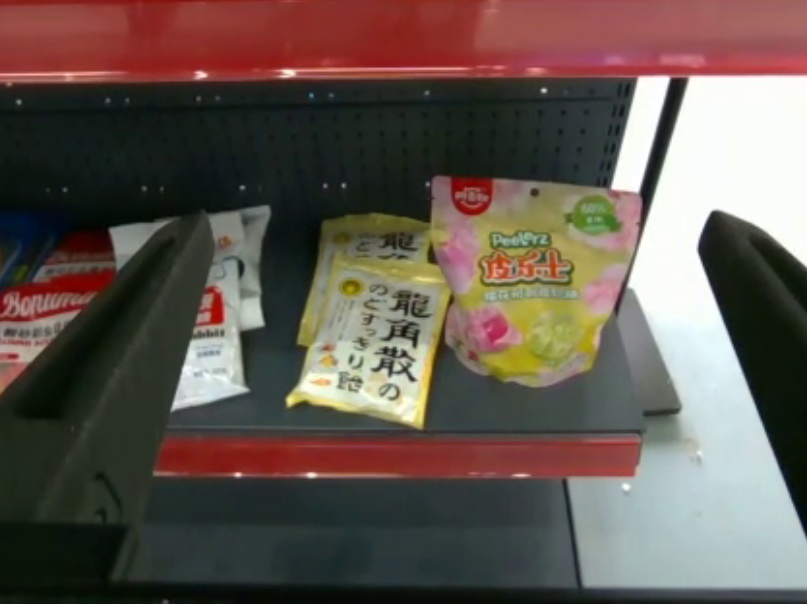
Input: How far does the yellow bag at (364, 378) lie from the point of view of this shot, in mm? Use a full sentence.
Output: The distance between the lens and the yellow bag at (364, 378) is 600 millimeters.
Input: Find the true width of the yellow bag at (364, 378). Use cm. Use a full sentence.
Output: The physical width of the yellow bag at (364, 378) comes out to 12 centimeters.
